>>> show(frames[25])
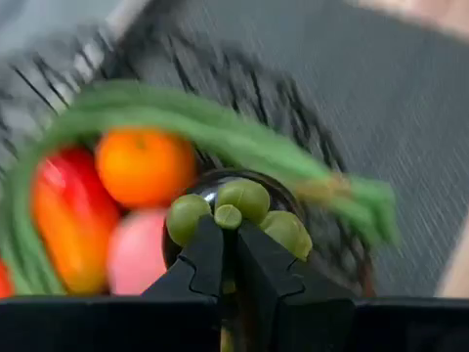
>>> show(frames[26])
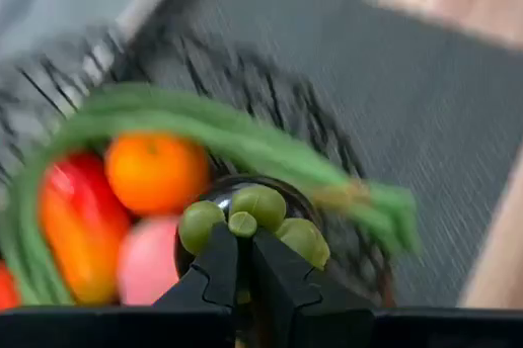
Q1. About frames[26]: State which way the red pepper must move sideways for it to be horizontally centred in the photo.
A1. Right.

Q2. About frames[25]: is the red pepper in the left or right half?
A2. Left.

